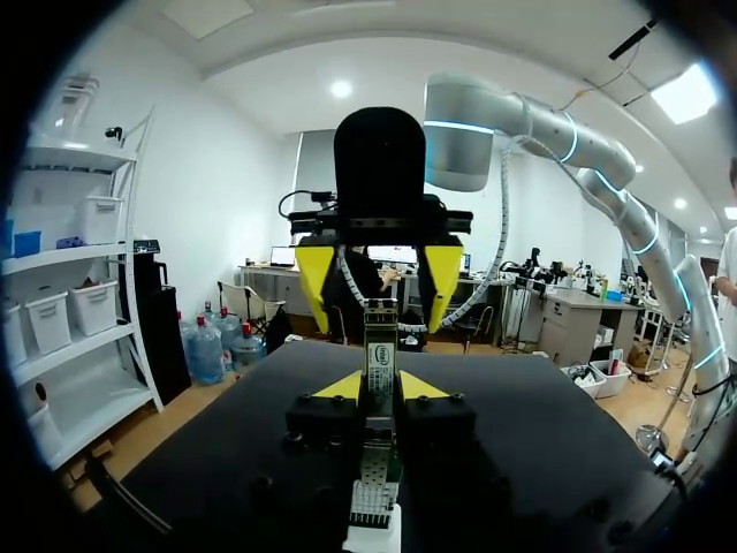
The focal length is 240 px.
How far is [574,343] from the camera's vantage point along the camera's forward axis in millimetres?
1406

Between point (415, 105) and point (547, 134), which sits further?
point (415, 105)

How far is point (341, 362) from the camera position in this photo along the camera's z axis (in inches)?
19.68

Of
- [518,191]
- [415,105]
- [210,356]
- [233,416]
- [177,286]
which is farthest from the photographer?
[518,191]

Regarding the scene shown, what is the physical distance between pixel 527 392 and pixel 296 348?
520 mm

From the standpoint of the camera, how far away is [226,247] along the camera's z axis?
208.7 centimetres

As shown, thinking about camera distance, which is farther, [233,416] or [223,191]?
[223,191]

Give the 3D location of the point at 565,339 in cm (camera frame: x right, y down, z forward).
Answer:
(142.0, 43.8, 141.1)

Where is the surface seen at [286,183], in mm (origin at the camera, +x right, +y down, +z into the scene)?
(-1257, -1317, 2896)

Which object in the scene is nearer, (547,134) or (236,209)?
(547,134)

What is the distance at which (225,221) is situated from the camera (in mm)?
2019

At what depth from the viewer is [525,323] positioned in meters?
2.01

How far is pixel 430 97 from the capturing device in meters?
0.24

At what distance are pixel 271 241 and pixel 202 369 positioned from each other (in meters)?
2.02

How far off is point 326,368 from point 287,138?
342.1 centimetres

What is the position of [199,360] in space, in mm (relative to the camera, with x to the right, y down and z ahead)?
(-1245, 541, 1272)

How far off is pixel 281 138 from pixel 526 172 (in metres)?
3.36

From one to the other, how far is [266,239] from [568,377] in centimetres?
315.9

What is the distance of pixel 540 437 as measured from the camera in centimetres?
24.6

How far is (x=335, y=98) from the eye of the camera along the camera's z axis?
1963 mm

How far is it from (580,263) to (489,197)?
144.2 cm

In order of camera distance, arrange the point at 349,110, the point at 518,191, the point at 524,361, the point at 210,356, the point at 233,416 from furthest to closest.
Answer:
the point at 518,191
the point at 349,110
the point at 210,356
the point at 524,361
the point at 233,416

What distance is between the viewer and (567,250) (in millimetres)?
2542
